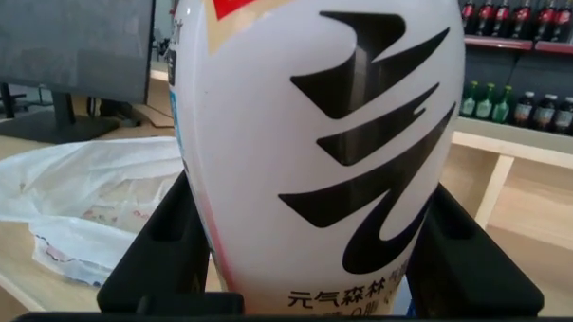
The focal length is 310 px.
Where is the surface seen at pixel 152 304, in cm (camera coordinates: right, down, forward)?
(-2.7, 2.9, 6.2)

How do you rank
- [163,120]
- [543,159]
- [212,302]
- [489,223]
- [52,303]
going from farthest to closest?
[163,120] → [489,223] → [543,159] → [52,303] → [212,302]

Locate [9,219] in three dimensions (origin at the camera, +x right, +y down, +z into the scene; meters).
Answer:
(-0.333, 0.070, 0.366)

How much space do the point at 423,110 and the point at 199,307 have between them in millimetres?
58

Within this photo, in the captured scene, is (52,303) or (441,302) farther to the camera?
(52,303)

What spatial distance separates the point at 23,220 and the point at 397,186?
1.533 ft

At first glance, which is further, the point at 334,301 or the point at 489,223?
the point at 489,223

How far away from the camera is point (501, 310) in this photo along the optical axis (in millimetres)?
65

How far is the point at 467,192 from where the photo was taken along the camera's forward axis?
528mm

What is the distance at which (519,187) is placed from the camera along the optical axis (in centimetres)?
51.2

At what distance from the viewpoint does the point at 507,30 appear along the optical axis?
1.587 metres

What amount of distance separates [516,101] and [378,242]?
2.274 meters

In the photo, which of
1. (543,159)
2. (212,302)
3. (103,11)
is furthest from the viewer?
(103,11)

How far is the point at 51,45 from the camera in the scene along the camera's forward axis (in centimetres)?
70.1

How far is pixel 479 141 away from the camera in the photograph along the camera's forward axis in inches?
18.09

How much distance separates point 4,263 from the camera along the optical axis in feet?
1.244

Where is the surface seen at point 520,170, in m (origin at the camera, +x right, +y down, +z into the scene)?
(0.371, 0.016, 0.502)

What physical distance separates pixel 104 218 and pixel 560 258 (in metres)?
0.694

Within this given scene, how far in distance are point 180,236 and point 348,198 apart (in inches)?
1.88

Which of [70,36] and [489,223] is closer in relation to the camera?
[489,223]

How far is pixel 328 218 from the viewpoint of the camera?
0.215 feet

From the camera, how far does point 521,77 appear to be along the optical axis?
5.970ft

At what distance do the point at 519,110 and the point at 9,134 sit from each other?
7.155ft
